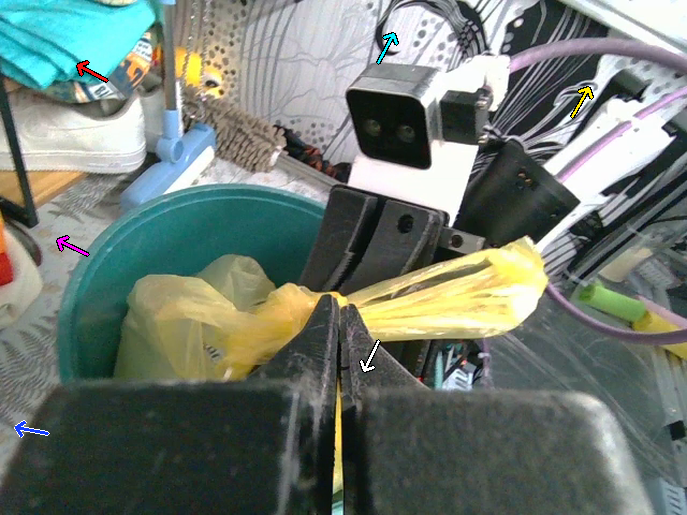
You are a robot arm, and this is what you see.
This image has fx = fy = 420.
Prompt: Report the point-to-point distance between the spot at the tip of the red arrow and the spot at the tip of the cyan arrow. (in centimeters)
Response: The real-world distance between the spot at the tip of the red arrow and the spot at the tip of the cyan arrow is approximately 49.4 centimetres.

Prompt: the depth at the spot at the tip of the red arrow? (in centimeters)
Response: The depth at the spot at the tip of the red arrow is 42.9 centimetres.

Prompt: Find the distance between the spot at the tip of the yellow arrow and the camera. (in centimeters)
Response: From the look of it, the spot at the tip of the yellow arrow is 65.3 centimetres from the camera.

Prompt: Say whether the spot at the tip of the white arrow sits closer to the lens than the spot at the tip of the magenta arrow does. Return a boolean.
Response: True

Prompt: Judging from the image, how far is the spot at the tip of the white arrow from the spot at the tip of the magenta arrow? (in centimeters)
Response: The spot at the tip of the magenta arrow lies at a distance from the spot at the tip of the white arrow of about 61.4 centimetres.

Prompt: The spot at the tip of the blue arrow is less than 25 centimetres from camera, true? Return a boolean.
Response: False

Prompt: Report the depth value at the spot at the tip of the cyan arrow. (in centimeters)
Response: The camera is separated from the spot at the tip of the cyan arrow by 71.0 centimetres.

